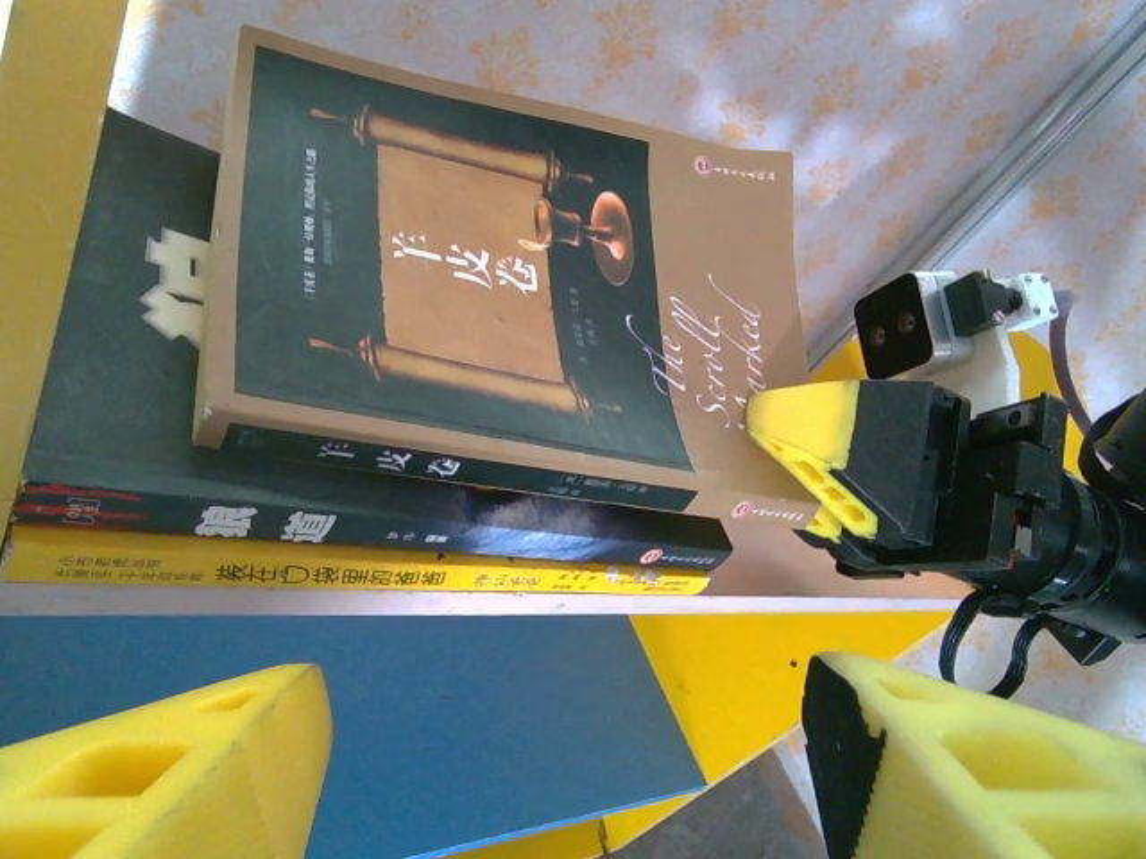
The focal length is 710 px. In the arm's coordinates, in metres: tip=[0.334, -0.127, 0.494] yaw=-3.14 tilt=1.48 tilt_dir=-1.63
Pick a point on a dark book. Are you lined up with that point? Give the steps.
Dark book: pixel (108, 358)
Going straight down, the gripper lands: below the picture
Offset right in the picture ≈ -0.090 m
Offset up in the picture ≈ 0.073 m
Picture right, in the arm's axes = (cos(yaw), sin(yaw)) = (cos(-3.14), sin(-3.14)) = (-1.000, -0.002)
Picture up, in the arm's axes = (-sin(yaw), cos(yaw)) = (0.002, -1.000)
Move = offset right · picture right + offset up · picture up = -0.090 · (-1.000, -0.002) + 0.073 · (0.002, -1.000) = (0.090, -0.073) m
Goal = tip + move = (0.334, -0.127) + (0.090, -0.073) = (0.424, -0.200) m
Distance to move = √(0.090² + (-0.073)²) = 0.116 m
Lined up (within 0.02 m)? 0.116 ≥ 0.02, so no
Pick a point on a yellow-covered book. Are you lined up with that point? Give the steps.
Yellow-covered book: pixel (359, 573)
Going straight down, the gripper lands: below the picture
Offset right in the picture ≈ -0.019 m
Offset up in the picture ≈ 0.069 m
Picture right, in the arm's axes = (cos(yaw), sin(yaw)) = (cos(-3.14), sin(-3.14)) = (-1.000, -0.002)
Picture up, in the arm's axes = (-sin(yaw), cos(yaw)) = (0.002, -1.000)
Move = offset right · picture right + offset up · picture up = -0.019 · (-1.000, -0.002) + 0.069 · (0.002, -1.000) = (0.019, -0.069) m
Goal = tip + move = (0.334, -0.127) + (0.019, -0.069) = (0.353, -0.196) m
Distance to move = √(0.019² + (-0.069)²) = 0.072 m
Lined up (within 0.02 m)? 0.072 ≥ 0.02, so no
